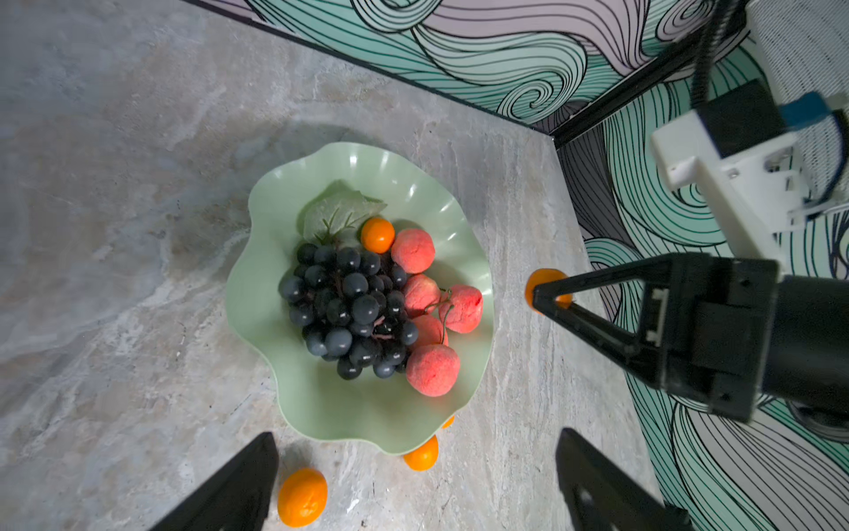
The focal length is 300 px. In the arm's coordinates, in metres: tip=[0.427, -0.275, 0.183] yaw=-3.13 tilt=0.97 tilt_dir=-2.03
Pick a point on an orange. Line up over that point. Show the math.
Orange: at (302, 500)
Where the gripper would land: (310, 420)
Gap right in the image: about 0.008 m, after correcting for the viewing angle (in raw pixels, the point is left of the landing spot)
Gap up in the image: about -0.047 m
Image right, in the arm's axes = (cos(yaw), sin(yaw)) = (cos(-3.13), sin(-3.13)) = (-1.000, -0.012)
Image up, in the arm's axes = (-sin(yaw), cos(yaw)) = (0.012, -1.000)
Move = gap right * image right + gap up * image up = 0.008 * (-1.000, -0.012) + (-0.047) * (0.012, -1.000) = (-0.009, 0.047) m
Goal = tip + move = (0.427, -0.275) + (-0.009, 0.047) = (0.418, -0.228) m
Distance to move = sqrt((-0.009)^2 + 0.047^2) = 0.048 m
Lined up already (within 0.02 m)? 0.048 >= 0.02, so no
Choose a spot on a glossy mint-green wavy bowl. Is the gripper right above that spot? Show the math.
Glossy mint-green wavy bowl: at (372, 410)
Where the gripper would land: (310, 420)
Gap right in the image: about 0.048 m
Gap up in the image: about 0.003 m
Image right, in the arm's axes = (cos(yaw), sin(yaw)) = (cos(-3.13), sin(-3.13)) = (-1.000, -0.012)
Image up, in the arm's axes = (-sin(yaw), cos(yaw)) = (0.012, -1.000)
Move = gap right * image right + gap up * image up = 0.048 * (-1.000, -0.012) + 0.003 * (0.012, -1.000) = (-0.048, -0.004) m
Goal = tip + move = (0.427, -0.275) + (-0.048, -0.004) = (0.379, -0.279) m
Distance to move = sqrt((-0.048)^2 + (-0.004)^2) = 0.048 m
Lined up (within 0.02 m)? 0.048 >= 0.02, so no
